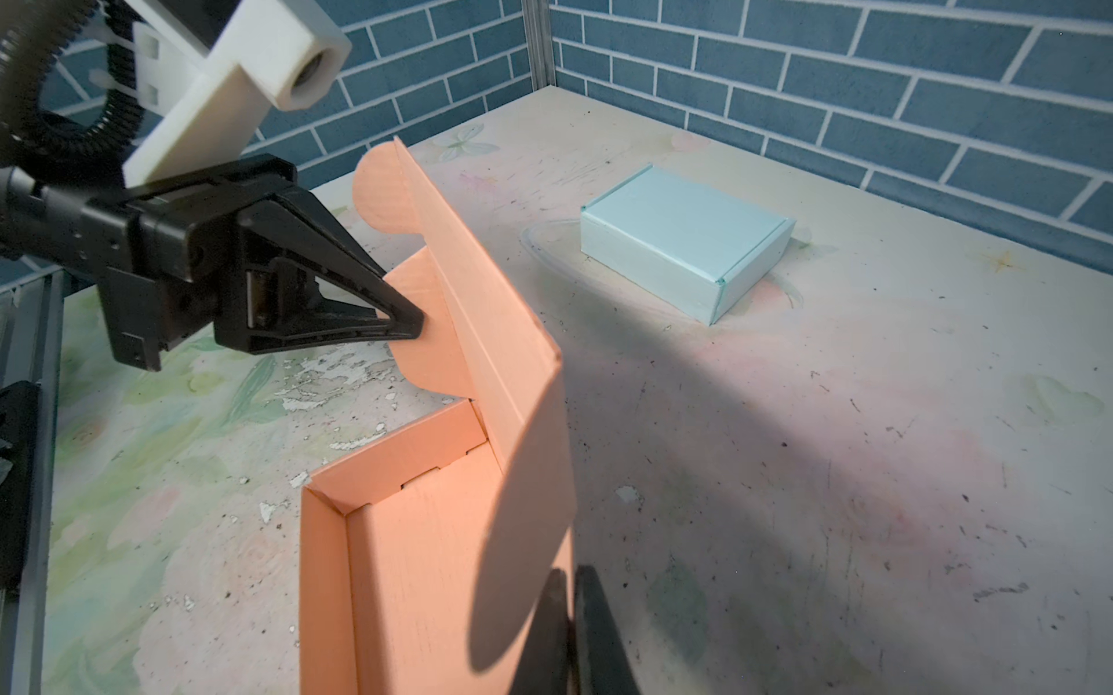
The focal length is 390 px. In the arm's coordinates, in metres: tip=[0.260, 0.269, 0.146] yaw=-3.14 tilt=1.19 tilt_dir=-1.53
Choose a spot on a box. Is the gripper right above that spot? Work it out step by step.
Box: pixel (666, 230)
Spot straight below the gripper: (587, 662)
Gap right in the image ~ 0.081 m
Gap up in the image ~ 0.274 m
Image right, in the arm's axes = (cos(yaw), sin(yaw)) = (cos(-3.14), sin(-3.14)) = (-1.000, -0.002)
Image up, in the arm's axes = (-sin(yaw), cos(yaw)) = (0.002, -1.000)
Move = gap right * image right + gap up * image up = 0.081 * (-1.000, -0.002) + 0.274 * (0.002, -1.000) = (-0.080, -0.274) m
New position = tip + move = (0.260, 0.269) + (-0.080, -0.274) = (0.180, -0.005) m
Distance to move = sqrt((-0.080)**2 + (-0.274)**2) = 0.285 m
Lined up (within 0.02 m)? 0.285 >= 0.02, so no
